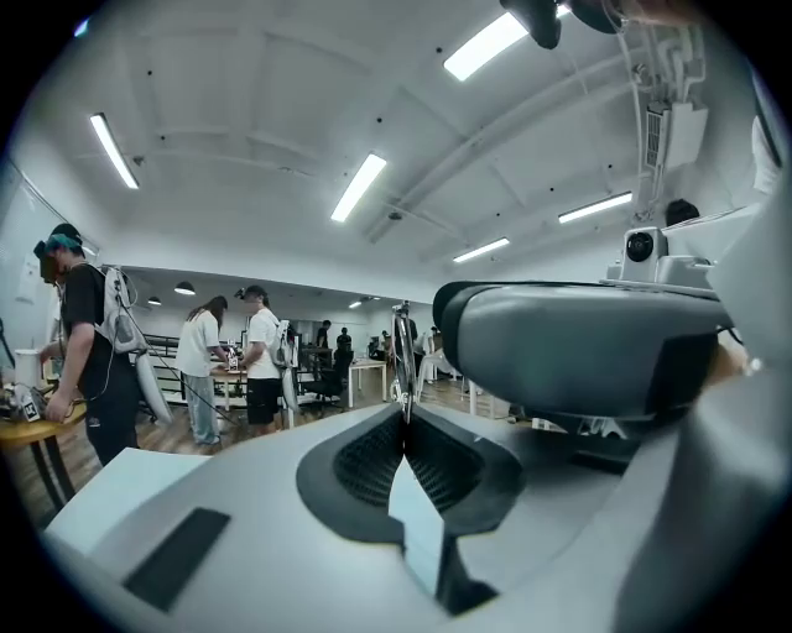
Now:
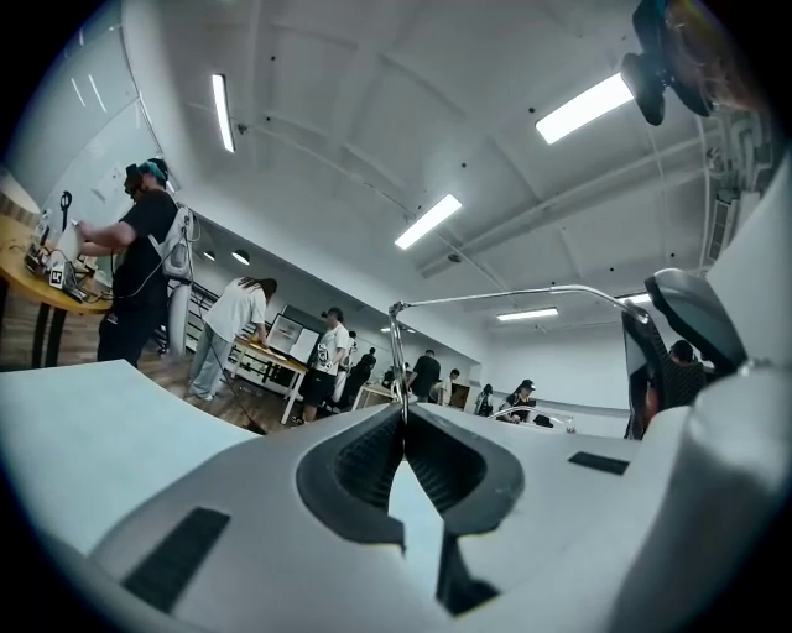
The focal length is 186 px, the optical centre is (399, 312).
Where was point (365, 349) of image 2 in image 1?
[338, 330]
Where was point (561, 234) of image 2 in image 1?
[494, 166]
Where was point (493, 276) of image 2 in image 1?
[438, 222]
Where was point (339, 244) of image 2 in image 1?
[276, 238]
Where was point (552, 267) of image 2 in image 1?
[493, 200]
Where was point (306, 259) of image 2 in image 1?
[248, 265]
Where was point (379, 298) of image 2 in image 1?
[334, 278]
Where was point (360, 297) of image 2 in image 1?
[315, 283]
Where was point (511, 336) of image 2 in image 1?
[474, 273]
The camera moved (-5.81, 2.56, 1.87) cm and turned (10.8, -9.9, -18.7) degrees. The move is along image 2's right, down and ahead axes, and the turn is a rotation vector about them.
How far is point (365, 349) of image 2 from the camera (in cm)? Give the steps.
Same point in image 1: (338, 330)
Lens distortion: small
Corrected for the turn = (338, 330) rotated by (-10.8, 9.9, 18.7) degrees = (362, 349)
Parallax in x = 362 - 365 = -3 px, too small to triangulate
Estimated depth ~ 627.6 cm
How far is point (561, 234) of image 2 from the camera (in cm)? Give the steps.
Same point in image 1: (494, 166)
Lens distortion: too large to triangulate
Estimated depth ~ 197.8 cm
